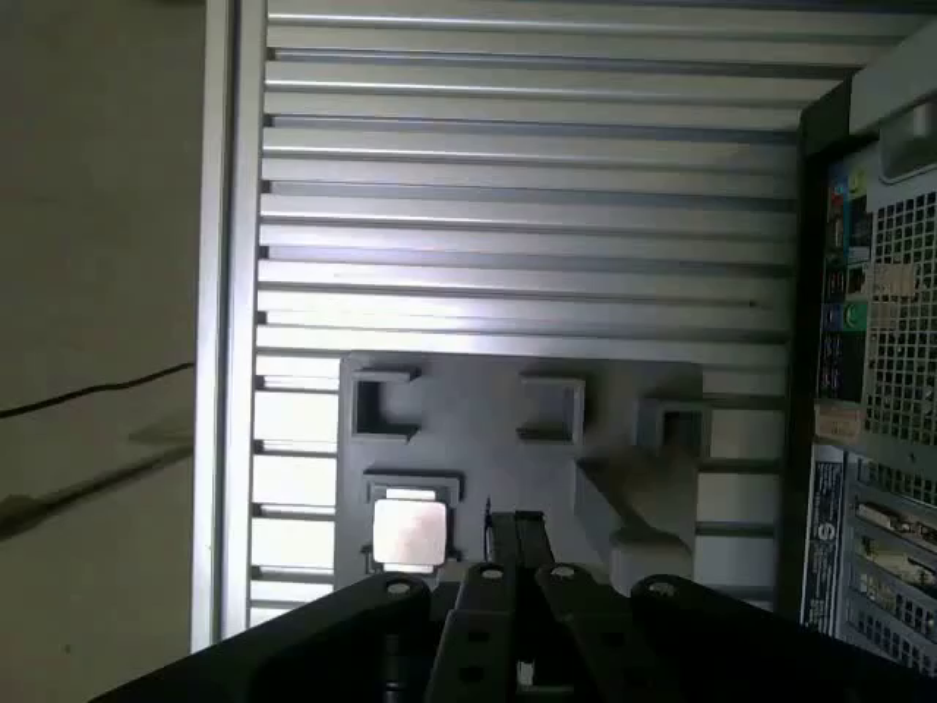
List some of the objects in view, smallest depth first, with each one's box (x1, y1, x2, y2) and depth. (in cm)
white square block: [373, 499, 447, 567]; 33.3 cm
gray plastic board: [335, 353, 701, 586]; 34.6 cm

